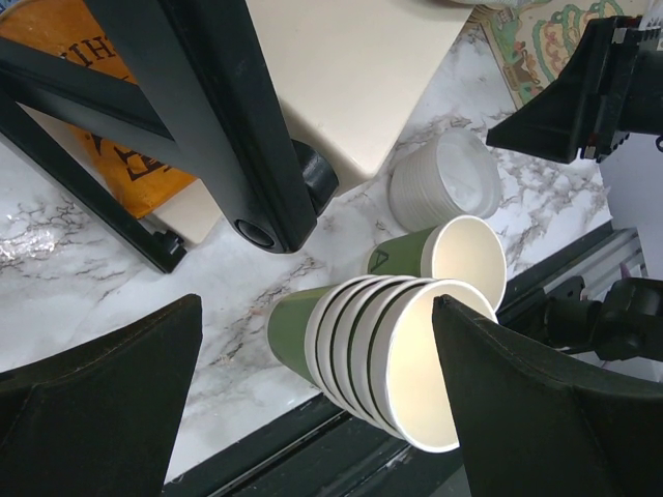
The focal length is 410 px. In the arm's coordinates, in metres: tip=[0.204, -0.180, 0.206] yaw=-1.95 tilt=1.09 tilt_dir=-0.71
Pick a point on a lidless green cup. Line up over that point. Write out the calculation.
Lidless green cup: pixel (288, 318)
Where the gripper would land: (194, 305)
Offset right in the picture: about 0.054 m
Offset up in the picture: about -0.010 m
Picture right, in the arm's axes = (cos(yaw), sin(yaw)) = (cos(-1.95), sin(-1.95)) = (-0.370, -0.929)
Picture up, in the arm's axes = (-sin(yaw), cos(yaw)) = (0.929, -0.370)
Move = offset right * picture right + offset up * picture up = 0.054 * (-0.370, -0.929) + (-0.010) * (0.929, -0.370) = (-0.029, -0.046) m
New position = tip + move = (0.204, -0.180) + (-0.029, -0.046) = (0.175, -0.226) m
Length of the move = sqrt((-0.029)^2 + (-0.046)^2) = 0.054 m
Already lined up (within 0.02 m)? 0.054 >= 0.02, so no
